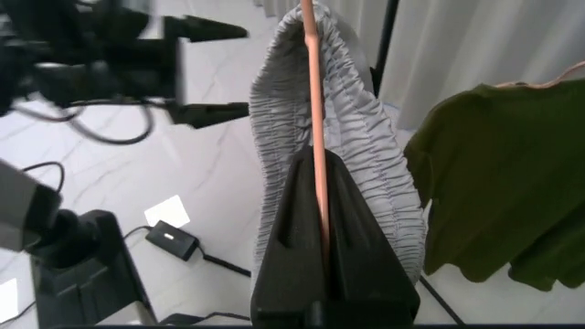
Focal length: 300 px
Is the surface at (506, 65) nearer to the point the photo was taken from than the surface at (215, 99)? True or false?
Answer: True
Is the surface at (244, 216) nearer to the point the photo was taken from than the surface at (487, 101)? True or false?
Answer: False
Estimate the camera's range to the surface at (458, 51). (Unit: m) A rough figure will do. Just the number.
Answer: 1.1
